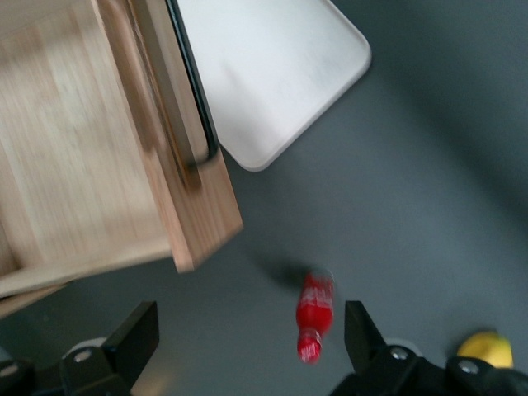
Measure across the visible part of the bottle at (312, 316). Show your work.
True size ≈ 5.0 cm
Opposite edges: (296, 316), (332, 317)
Apparent size = √((332 - 296)² + (317 - 316)²) = 36 px
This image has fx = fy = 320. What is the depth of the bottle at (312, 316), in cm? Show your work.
Distance from the camera = focal length × true size / apparent size = 320 × 5.0 / 36 = 44.4 cm
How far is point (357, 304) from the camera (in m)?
0.132
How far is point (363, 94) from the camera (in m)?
0.484
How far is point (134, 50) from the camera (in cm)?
22.5
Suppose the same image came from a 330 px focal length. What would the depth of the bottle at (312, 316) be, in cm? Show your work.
Distance from the camera = focal length × true size / apparent size = 330 × 5.0 / 36 = 45.8 cm
